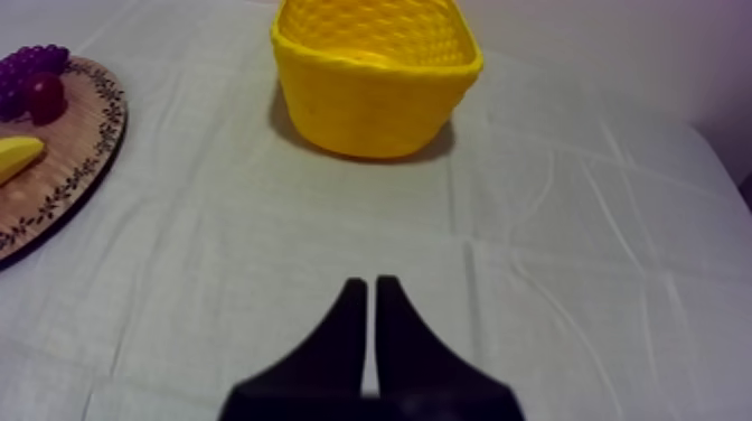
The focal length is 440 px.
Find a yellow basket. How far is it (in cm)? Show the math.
Pixel: (372, 100)
Endpoints: (280, 78), (476, 78)
Span in the image = 476 - 280 = 196 px
Real span ≈ 15.9 cm
Distance from the camera = focal length × real span / span in the image = 440 × 15.9 / 196 = 35.7 cm
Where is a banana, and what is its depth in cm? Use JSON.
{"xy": [21, 148], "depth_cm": 27.4}
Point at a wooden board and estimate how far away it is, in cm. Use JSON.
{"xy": [48, 192], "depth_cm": 27.4}
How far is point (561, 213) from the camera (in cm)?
40.9
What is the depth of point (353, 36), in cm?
49.4
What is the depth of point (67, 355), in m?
0.21
